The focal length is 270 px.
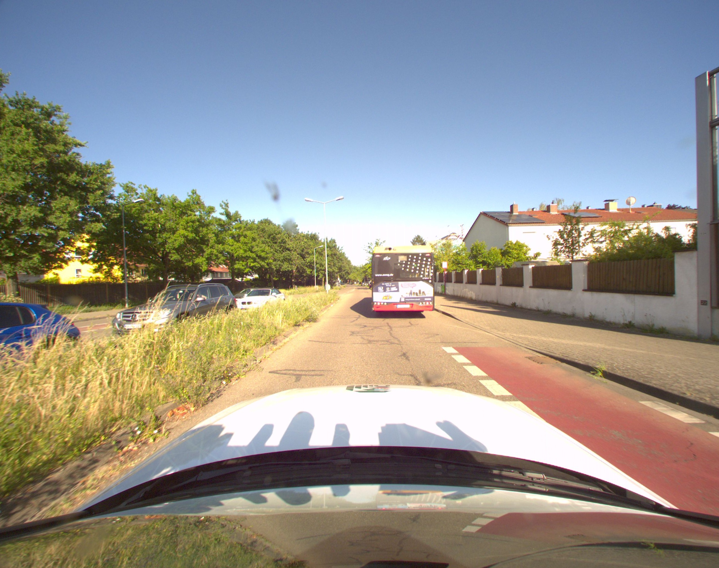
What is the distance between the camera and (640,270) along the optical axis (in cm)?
721

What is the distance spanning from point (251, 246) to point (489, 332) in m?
36.0

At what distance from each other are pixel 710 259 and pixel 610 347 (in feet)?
8.92

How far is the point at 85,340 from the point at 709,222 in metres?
11.3

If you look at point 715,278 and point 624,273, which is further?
point 624,273

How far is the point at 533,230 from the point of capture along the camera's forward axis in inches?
906

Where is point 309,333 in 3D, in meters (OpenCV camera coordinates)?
(-1.71, 1.54, 8.29)

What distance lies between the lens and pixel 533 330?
7.89 m

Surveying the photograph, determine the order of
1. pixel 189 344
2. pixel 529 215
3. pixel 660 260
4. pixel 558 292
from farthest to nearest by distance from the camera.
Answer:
1. pixel 529 215
2. pixel 558 292
3. pixel 660 260
4. pixel 189 344

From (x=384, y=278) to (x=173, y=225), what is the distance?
72.3ft

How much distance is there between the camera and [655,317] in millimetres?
6768

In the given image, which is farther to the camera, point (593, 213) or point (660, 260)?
point (593, 213)

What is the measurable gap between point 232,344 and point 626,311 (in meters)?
10.1

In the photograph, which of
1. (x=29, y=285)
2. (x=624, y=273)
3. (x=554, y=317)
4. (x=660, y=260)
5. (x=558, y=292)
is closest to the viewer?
(x=660, y=260)

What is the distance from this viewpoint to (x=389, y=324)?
9785 millimetres

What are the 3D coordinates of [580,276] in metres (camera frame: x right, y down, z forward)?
(7.31, -0.19, 9.10)

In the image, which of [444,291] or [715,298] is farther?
[444,291]

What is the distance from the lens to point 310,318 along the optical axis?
1030 centimetres

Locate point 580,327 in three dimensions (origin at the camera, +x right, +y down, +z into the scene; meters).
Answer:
(6.14, 1.26, 7.65)

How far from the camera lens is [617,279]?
7863mm

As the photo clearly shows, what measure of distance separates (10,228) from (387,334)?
2071cm

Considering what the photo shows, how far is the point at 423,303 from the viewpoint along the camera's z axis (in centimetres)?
1067

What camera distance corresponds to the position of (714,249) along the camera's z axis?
18.2ft
